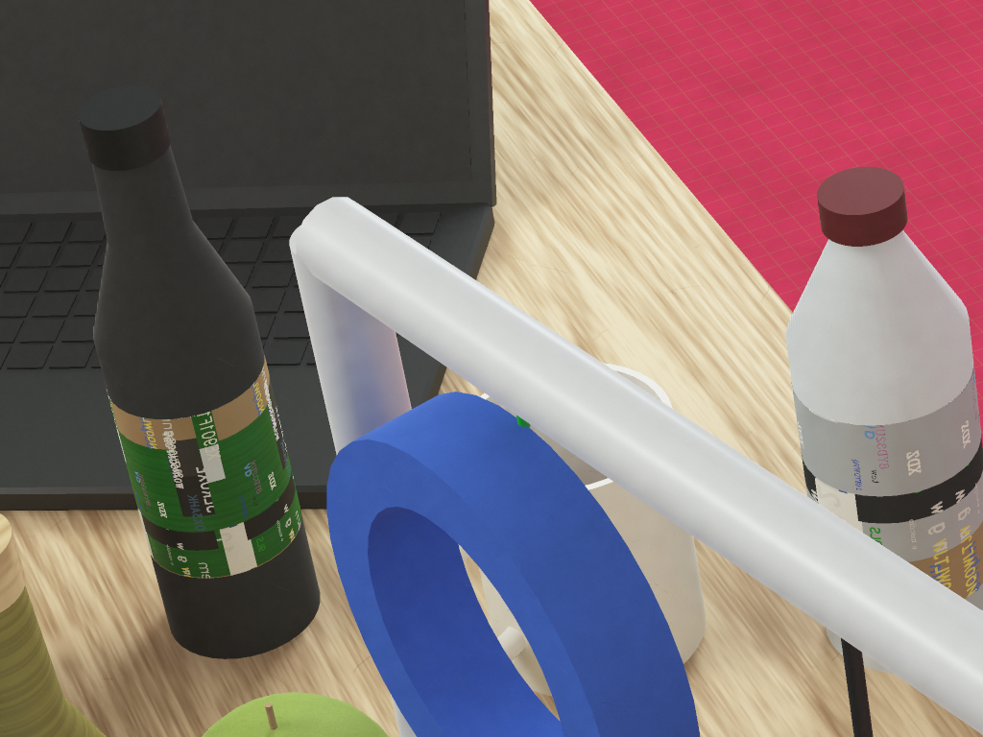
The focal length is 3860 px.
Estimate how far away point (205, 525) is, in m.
1.438
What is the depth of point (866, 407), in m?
1.338
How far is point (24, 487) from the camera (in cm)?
156.8
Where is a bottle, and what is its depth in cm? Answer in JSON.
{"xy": [192, 400], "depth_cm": 140.6}
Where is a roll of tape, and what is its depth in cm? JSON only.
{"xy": [528, 560], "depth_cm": 81.4}
